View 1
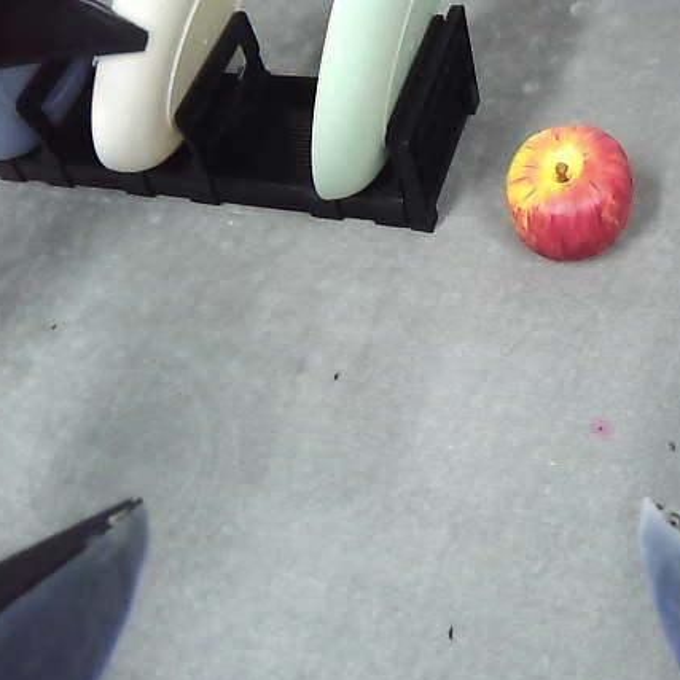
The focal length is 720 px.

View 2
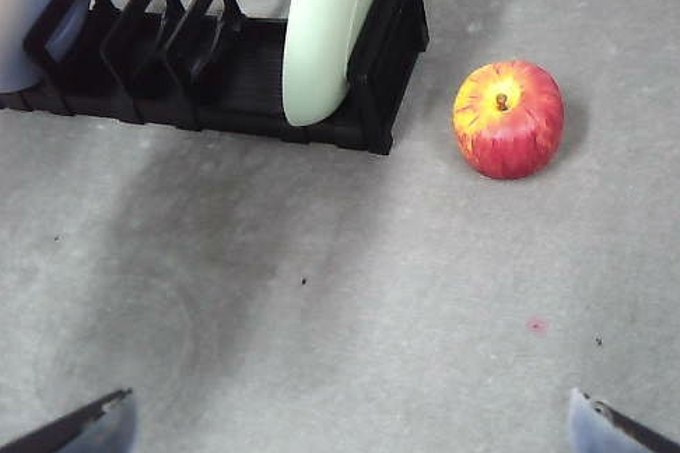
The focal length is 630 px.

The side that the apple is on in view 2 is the right.
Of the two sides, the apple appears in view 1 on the right.
